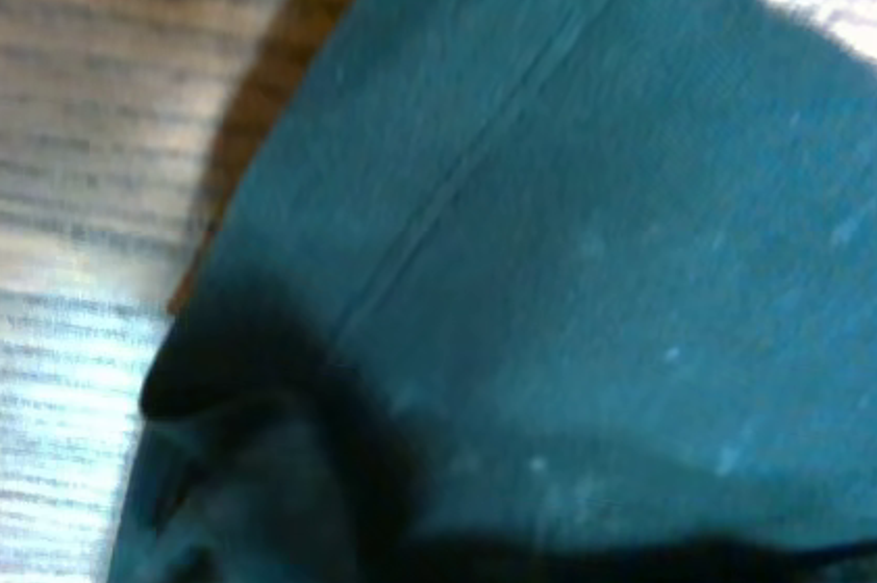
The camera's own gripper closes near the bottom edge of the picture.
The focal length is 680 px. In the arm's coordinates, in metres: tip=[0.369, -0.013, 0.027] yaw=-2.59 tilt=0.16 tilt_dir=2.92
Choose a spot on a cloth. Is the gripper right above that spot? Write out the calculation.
Cloth: at (640, 252)
Going straight down, the gripper lands at: (336, 455)
Error right in the image ≈ 0.048 m
Error up in the image ≈ 0.035 m
Image right, in the arm's axes = (cos(yaw), sin(yaw)) = (cos(-2.59), sin(-2.59)) = (-0.852, -0.524)
Image up, in the arm's axes = (-sin(yaw), cos(yaw)) = (0.524, -0.852)
Move = error right · image right + error up · image up = 0.048 · (-0.852, -0.524) + 0.035 · (0.524, -0.852) = (-0.023, -0.055) m
New position = tip + move = (0.369, -0.013) + (-0.023, -0.055) = (0.346, -0.068) m
Distance to move = √((-0.023)² + (-0.055)²) = 0.060 m
Lined up (within 0.02 m)? 0.060 ≥ 0.02, so no
